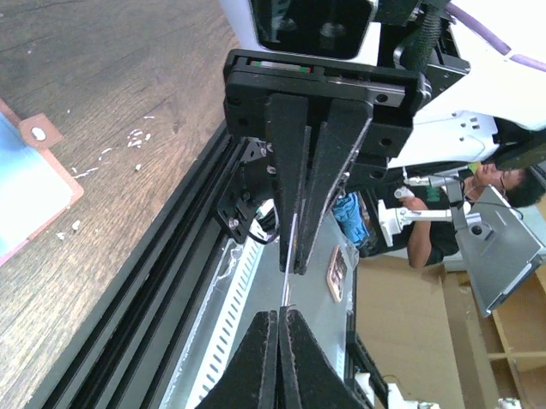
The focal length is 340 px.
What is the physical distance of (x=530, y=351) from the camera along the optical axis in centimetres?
268.9

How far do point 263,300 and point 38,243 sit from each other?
312 millimetres

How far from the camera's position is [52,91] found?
275mm

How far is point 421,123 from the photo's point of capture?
15.89 inches

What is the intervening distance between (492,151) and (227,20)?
485 mm

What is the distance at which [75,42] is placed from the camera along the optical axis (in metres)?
0.306

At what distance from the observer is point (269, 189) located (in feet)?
1.565

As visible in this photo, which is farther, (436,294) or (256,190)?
(436,294)

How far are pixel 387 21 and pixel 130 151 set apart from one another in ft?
0.921

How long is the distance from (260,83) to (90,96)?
8.78 inches

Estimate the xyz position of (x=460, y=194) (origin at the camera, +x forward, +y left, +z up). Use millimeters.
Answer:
(789, -445, 24)

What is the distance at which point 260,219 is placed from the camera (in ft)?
1.729

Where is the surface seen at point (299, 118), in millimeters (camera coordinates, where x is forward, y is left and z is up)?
(153, -12, 39)

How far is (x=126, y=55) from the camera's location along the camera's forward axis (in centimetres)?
36.0

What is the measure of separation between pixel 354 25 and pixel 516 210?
0.867 metres

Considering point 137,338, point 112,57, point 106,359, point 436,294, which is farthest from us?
point 436,294

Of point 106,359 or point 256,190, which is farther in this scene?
point 256,190

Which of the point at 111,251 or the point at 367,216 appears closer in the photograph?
the point at 111,251

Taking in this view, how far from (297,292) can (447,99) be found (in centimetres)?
39.8

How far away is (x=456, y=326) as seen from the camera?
3050 millimetres

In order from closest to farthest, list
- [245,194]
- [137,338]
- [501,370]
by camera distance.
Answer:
1. [137,338]
2. [245,194]
3. [501,370]

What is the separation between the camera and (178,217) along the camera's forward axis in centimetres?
37.4

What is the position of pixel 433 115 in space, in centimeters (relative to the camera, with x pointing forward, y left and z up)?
(39.7, -19.2, 10.6)
